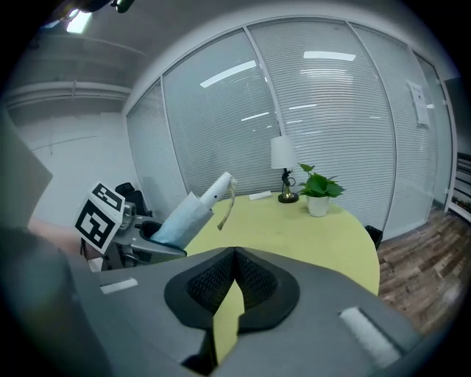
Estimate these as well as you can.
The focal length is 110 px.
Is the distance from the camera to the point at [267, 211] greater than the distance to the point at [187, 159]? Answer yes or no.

no

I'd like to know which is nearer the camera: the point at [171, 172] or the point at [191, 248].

point at [191, 248]

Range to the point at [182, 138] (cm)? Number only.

104.7

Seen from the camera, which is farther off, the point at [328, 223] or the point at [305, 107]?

point at [305, 107]

